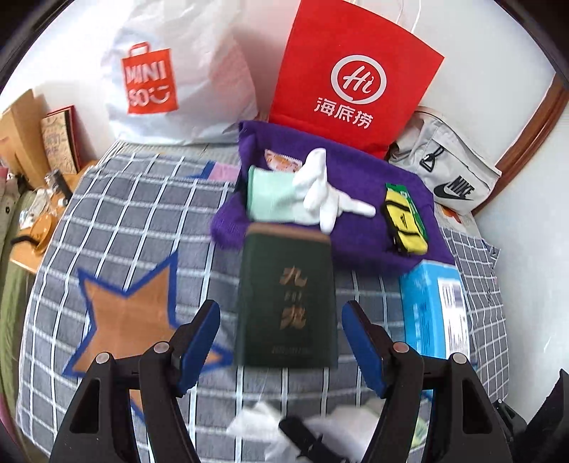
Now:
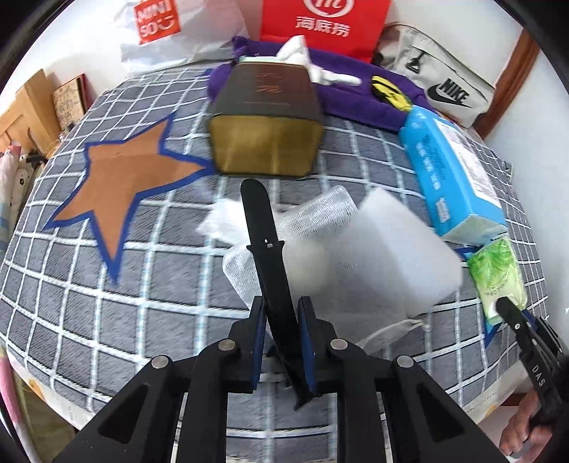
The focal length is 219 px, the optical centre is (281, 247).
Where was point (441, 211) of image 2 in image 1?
hidden
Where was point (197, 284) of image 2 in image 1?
[233, 450]
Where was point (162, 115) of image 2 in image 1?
[162, 252]
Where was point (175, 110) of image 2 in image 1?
[176, 250]
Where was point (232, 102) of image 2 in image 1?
[259, 346]
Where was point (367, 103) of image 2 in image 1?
[378, 262]
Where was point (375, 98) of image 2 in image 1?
[385, 224]
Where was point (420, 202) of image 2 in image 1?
hidden
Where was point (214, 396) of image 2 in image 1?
on the gripper
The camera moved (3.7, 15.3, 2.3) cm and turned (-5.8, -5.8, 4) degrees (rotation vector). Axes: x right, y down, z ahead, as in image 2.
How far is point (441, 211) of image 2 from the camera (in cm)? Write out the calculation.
Match in image 1: hidden, so can't triangulate
Estimated depth ≈ 16.7 cm
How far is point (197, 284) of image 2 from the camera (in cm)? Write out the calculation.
Match in image 1: (233, 450)
Lens distortion: too large to triangulate
Estimated depth ≈ 13.2 cm
